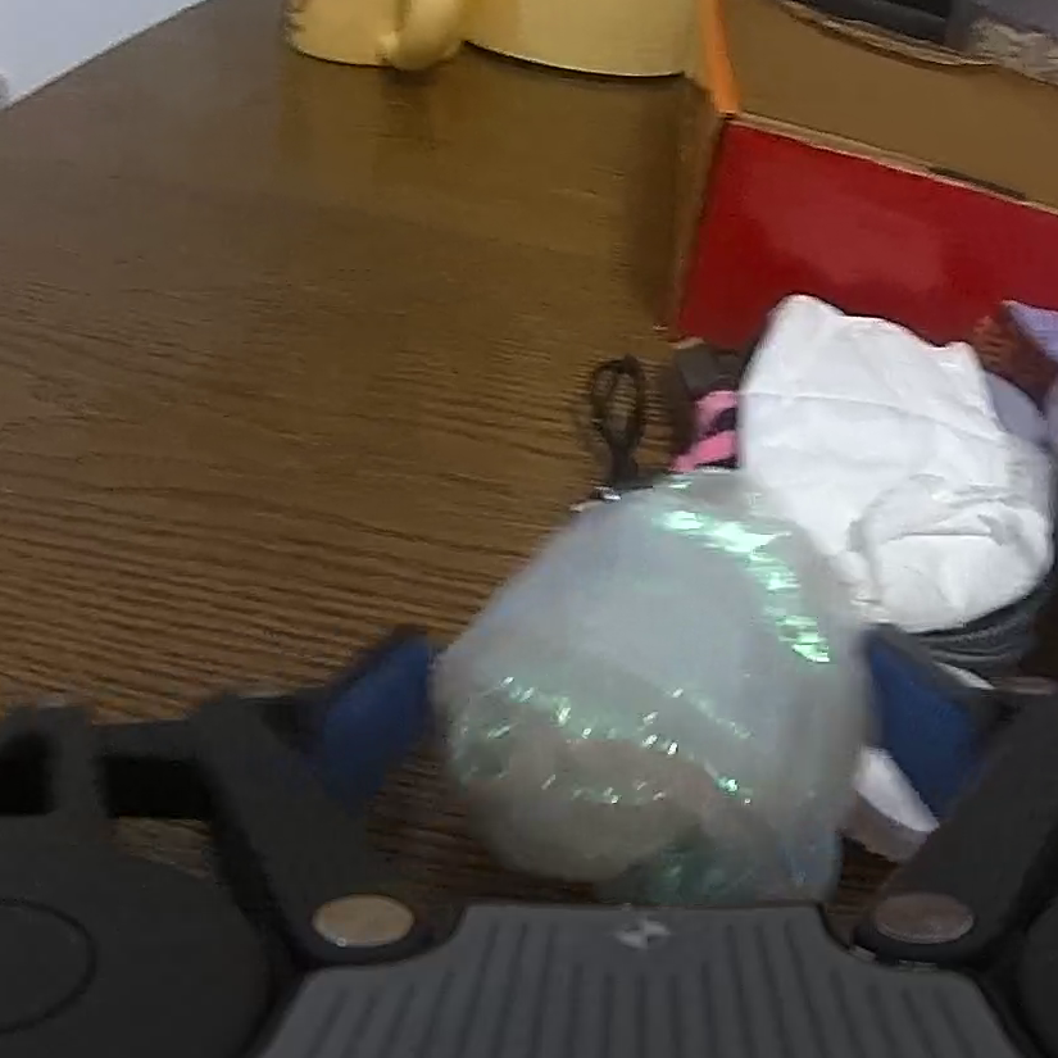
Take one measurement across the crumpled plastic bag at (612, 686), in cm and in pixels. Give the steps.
Real span ≈ 5.9 cm
Endpoints: (431, 686), (868, 686)
Apparent span = 868 − 431 = 437 px
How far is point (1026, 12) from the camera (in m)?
0.564
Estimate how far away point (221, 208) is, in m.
0.301
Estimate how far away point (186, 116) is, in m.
0.359
